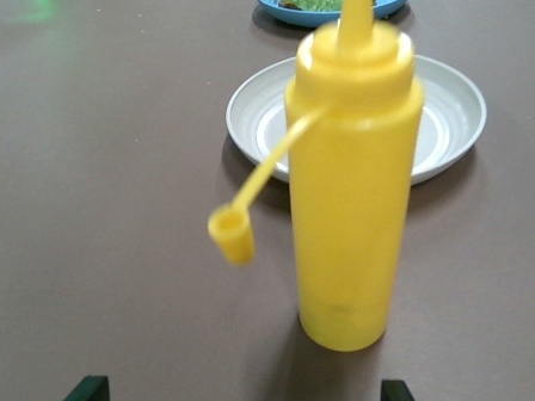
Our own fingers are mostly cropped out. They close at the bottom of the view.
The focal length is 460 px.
1. How big a vertical shift, in the end effector's frame, aims the gripper at the yellow squeeze bottle @ (355, 93)? Reply in plain English.
Moving 100 millimeters up aligns it.
2. The yellow squeeze bottle @ (355, 93) right of the gripper?
yes
